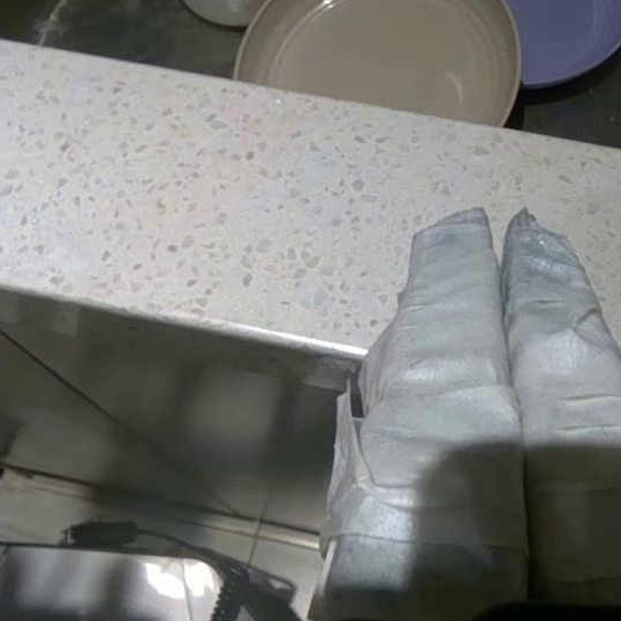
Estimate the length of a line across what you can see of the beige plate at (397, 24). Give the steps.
Physical size ≈ 17.9 cm
Opposite edges: (267, 1), (518, 46)
Apparent size = √((518 - 267)² + (46 - 1)²) = 255 px
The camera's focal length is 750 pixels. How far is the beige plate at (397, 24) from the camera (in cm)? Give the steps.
Depth = focal length · physical size / apparent size = 750 · 17.9 / 255 = 52.6 cm
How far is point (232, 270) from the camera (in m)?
0.248
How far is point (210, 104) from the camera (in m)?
0.275
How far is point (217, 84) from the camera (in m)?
0.279
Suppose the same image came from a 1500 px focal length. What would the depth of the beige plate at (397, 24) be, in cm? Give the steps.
Depth = focal length · physical size / apparent size = 1500 · 17.9 / 255 = 105.3 cm
